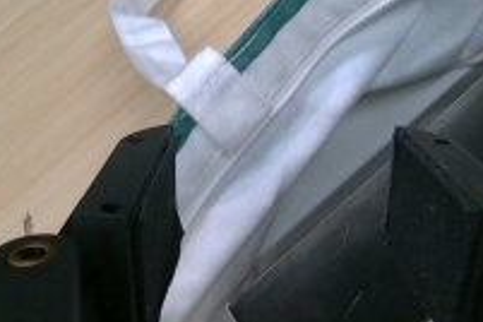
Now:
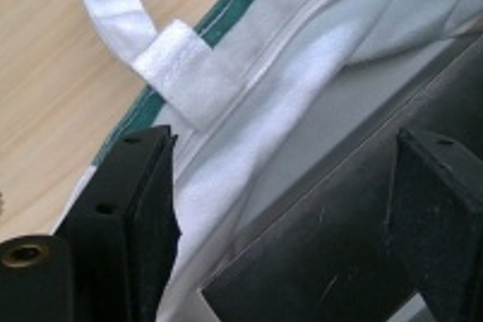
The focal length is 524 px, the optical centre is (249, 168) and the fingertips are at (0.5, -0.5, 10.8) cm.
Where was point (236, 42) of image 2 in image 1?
[263, 67]
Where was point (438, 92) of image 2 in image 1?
[457, 115]
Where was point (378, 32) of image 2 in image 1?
[397, 60]
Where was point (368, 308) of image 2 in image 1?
out of view
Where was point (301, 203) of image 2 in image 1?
[326, 221]
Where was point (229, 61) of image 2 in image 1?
[256, 85]
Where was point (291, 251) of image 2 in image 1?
[317, 268]
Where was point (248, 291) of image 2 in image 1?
[275, 307]
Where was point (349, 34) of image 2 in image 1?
[370, 62]
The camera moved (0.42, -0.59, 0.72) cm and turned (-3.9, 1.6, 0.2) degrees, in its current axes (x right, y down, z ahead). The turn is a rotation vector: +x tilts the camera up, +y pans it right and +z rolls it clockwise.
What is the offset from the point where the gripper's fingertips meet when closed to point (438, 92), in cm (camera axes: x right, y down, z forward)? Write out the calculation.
Same point in image 1: (457, 115)
Lens distortion: small
With the camera's turn undone = (457, 115) rotated by (3.9, -1.6, -0.2) degrees = (442, 79)
Shift in y = 79 - 92 = -13 px
Pixels from centre = 79 - 168 = -89 px
Depth = (focal length * move down - pixels from centre * move ahead) / shift = (524 * (-0.59) - (-89) * 0.72) / (-13) = (-309.16 - (-64.08)) / (-13) = -245.08 / (-13) = 18.9 cm
Right of the camera = (x - centre x) * depth / focal length = (438 - 249) * 18.9 / 524 = 6.8 cm
Down from the camera = (y - centre y) * depth / focal length = (92 - 168) * 18.9 / 524 = -2.7 cm
From the fingertips = (right, down, depth) - fingertips = (6.8, -2.7, 18.9) - (0.5, -0.5, 10.8) = (6.3, -2.2, 8.1) cm
Between the fingers? no
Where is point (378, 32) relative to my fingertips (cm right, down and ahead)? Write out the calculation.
Same point in image 1: (397, 60)
Lens distortion: small
With the camera's turn undone = (397, 60) rotated by (3.9, -1.6, -0.2) degrees = (383, 23)
Shift in y = 23 - 32 = -9 px, too small to triangulate
Depth: about 21.8 cm
Right of the camera = (x - centre x) * depth / focal length = (378 - 249) * 21.8 / 524 = 5.4 cm
Down from the camera = (y - centre y) * depth / focal length = (32 - 168) * 21.8 / 524 = -5.7 cm
From the fingertips = (right, down, depth) - fingertips = (5.4, -5.7, 21.8) - (0.5, -0.5, 10.8) = (4.9, -5.2, 11.0) cm
Between the fingers? no
